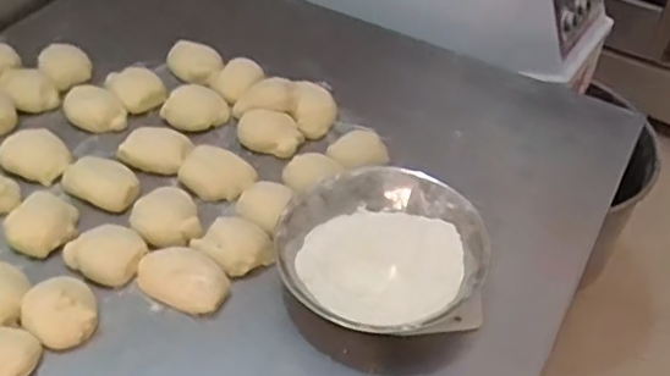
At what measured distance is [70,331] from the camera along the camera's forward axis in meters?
0.60

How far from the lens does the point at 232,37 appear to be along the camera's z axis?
1020mm

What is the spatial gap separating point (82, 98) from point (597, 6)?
0.79 meters

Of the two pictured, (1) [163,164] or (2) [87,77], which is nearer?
(1) [163,164]

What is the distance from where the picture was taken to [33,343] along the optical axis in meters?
0.59

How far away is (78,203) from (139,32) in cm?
42.8

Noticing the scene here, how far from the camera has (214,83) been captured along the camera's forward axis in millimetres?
874

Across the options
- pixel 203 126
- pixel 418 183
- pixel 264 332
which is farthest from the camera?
pixel 203 126

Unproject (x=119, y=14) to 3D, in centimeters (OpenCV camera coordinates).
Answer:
(-32.4, -26.2, 106.5)

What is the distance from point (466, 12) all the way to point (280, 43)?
292 millimetres

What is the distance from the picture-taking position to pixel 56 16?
1.04 m

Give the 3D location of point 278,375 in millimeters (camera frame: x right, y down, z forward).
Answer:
(-48, 159, 600)

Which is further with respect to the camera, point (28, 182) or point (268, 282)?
point (28, 182)

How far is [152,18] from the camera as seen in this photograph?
1.06 metres

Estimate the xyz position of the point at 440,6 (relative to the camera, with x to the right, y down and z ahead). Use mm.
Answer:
(163, -280, 1093)

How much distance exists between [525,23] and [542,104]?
0.18m

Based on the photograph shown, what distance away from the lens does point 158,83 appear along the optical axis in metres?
0.85

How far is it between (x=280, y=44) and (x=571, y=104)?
1.302ft

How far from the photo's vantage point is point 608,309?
162.1cm

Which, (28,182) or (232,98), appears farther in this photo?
(232,98)

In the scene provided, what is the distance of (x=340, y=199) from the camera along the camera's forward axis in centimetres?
70.6

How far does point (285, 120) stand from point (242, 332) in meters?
0.27

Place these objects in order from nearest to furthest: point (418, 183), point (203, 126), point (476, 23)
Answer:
point (418, 183) → point (203, 126) → point (476, 23)
